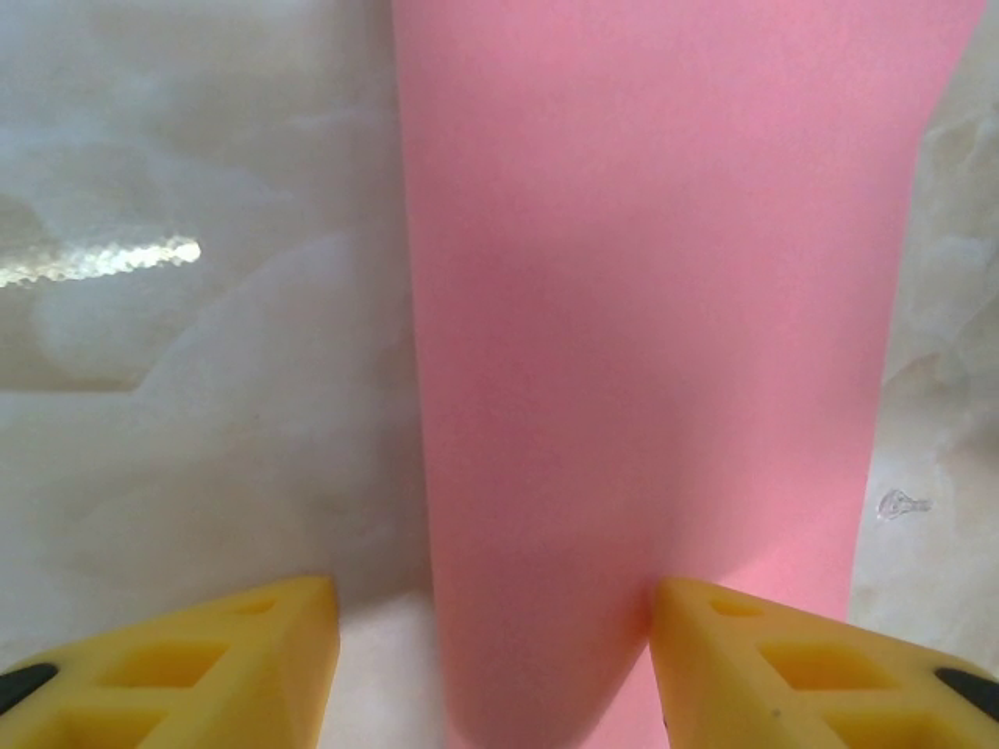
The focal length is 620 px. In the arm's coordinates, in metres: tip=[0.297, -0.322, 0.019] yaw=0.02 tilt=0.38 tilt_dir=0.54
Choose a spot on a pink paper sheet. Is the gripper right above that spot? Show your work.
Pink paper sheet: at (657, 188)
Going straight down, the gripper lands at: (488, 592)
Gap right in the picture: about 0.025 m
Gap up in the picture: about 0.061 m
Picture right, in the arm's axes = (cos(yaw), sin(yaw)) = (cos(0.02), sin(0.02)) = (1.000, 0.020)
Picture up, in the arm's axes = (-sin(yaw), cos(yaw)) = (-0.020, 1.000)
Move = gap right * picture right + gap up * picture up = 0.025 * (1.000, 0.020) + 0.061 * (-0.020, 1.000) = (0.024, 0.061) m
Goal = tip + move = (0.297, -0.322) + (0.024, 0.061) = (0.321, -0.261) m
Distance to move = sqrt(0.024^2 + 0.061^2) = 0.066 m
Lined up (within 0.02 m)? 0.066 >= 0.02, so no
